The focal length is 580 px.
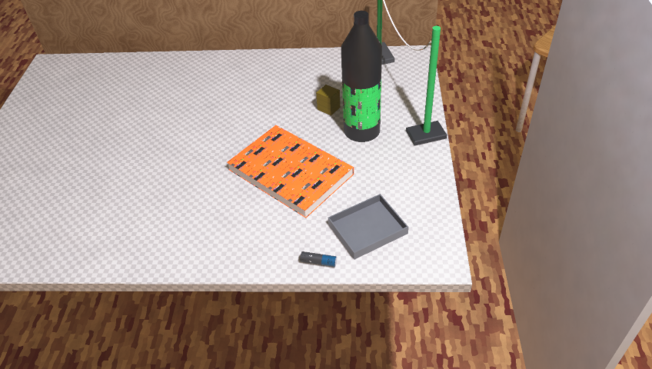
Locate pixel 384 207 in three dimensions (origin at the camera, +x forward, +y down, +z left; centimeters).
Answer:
(123.3, 4.8, -12.4)

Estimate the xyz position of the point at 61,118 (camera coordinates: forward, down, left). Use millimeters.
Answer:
(1503, -171, 681)

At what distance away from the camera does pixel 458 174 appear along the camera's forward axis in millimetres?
2557

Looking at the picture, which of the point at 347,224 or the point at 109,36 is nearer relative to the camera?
the point at 347,224

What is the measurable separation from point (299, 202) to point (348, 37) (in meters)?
0.361

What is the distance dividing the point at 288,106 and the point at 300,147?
19.0cm

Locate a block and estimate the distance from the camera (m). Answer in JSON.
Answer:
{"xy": [328, 100], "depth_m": 1.422}

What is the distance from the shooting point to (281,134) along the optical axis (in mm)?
1379

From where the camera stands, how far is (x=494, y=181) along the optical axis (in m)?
2.521

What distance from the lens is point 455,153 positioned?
265.1 centimetres

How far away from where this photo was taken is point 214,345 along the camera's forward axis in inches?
80.47

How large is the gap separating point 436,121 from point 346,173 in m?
0.281

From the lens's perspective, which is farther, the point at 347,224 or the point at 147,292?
the point at 147,292

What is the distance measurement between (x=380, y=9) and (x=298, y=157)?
0.484m

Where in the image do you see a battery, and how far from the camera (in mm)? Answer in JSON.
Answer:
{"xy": [318, 258], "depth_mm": 1128}

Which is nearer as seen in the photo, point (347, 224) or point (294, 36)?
point (347, 224)

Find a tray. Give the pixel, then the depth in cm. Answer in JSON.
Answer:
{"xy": [367, 226], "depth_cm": 119.9}

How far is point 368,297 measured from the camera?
2147 mm

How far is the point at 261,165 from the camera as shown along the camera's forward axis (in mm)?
1308

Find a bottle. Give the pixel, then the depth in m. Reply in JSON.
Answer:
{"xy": [361, 81], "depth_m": 1.254}

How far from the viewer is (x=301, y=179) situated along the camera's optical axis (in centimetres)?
127.2
